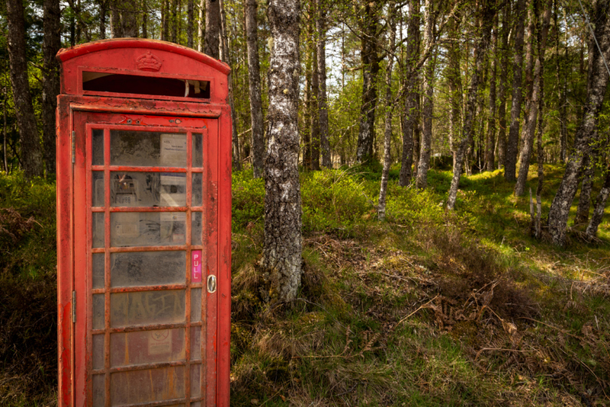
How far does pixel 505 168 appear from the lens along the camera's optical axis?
1445 centimetres

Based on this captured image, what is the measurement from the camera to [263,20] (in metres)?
18.5

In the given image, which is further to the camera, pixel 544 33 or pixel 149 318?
pixel 544 33

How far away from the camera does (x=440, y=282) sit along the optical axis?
4.98 m

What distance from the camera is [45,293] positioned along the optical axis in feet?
12.2

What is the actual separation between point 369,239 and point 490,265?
2126 millimetres

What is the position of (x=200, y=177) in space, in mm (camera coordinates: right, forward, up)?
(-825, 2650, 208)

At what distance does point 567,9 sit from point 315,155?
10.7 m

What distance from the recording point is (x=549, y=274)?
632 cm

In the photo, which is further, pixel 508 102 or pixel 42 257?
pixel 508 102

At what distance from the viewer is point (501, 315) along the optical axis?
445 centimetres

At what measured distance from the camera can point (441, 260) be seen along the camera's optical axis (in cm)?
570

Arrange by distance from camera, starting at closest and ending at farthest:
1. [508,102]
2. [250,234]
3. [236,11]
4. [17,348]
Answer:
[17,348] < [250,234] < [236,11] < [508,102]

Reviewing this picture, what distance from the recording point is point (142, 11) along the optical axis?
855cm

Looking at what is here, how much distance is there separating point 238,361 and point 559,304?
4711 millimetres

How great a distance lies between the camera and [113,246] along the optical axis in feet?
8.28

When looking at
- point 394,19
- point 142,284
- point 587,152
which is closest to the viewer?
point 142,284

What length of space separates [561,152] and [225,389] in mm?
22023

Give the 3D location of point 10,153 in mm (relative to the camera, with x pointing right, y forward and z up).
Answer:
(-15613, 17719, 2646)

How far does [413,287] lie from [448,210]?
16.5ft

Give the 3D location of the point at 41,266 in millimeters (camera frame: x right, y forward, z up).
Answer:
(-3425, 4348, -818)

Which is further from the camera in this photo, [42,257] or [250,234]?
[250,234]

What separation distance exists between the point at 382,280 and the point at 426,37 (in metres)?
6.86
